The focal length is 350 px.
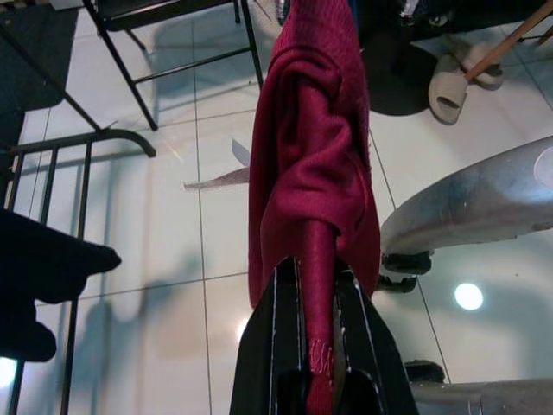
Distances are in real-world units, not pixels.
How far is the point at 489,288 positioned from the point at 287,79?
3.137 ft

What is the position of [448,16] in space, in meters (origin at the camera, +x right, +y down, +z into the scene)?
(0.558, -0.607, 1.123)

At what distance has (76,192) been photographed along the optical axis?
1.073m

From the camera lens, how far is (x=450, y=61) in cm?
108.4

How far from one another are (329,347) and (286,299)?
14mm

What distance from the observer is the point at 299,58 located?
0.358 ft

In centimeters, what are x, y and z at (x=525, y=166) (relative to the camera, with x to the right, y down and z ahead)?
(23.7, -3.6, 32.8)

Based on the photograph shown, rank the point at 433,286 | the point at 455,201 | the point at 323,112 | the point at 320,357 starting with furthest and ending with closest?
the point at 433,286
the point at 455,201
the point at 323,112
the point at 320,357

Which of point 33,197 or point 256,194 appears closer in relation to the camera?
point 256,194

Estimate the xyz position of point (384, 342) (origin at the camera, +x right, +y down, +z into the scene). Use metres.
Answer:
(0.022, 0.028, 0.071)

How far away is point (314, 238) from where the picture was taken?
9.3cm

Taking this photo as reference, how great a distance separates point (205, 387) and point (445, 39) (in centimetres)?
128.4

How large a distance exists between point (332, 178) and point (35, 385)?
42.80 inches

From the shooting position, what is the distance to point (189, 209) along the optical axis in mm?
1031

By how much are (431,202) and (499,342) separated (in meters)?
0.612

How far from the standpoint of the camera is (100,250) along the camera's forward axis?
0.712 metres

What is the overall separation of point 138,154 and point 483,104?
1108 mm

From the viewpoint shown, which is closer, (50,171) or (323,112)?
(323,112)

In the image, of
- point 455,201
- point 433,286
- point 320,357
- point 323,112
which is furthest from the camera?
point 433,286

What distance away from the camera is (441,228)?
1.387ft

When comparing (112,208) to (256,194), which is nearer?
(256,194)

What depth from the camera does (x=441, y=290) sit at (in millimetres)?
883

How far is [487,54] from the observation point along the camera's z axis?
1.044 m
